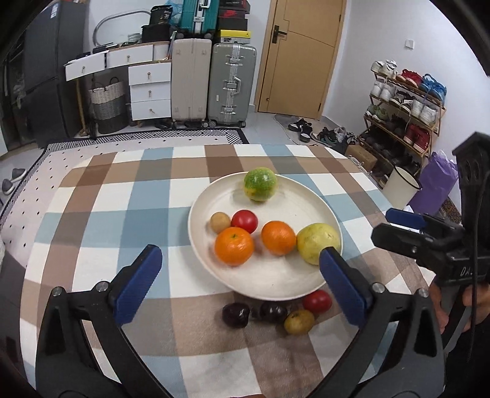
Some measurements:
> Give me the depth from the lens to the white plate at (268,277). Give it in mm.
247 mm.
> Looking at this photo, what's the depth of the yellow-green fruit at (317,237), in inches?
9.5 in.
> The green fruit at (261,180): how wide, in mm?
57 mm.
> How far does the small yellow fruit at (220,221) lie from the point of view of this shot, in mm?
274 mm.
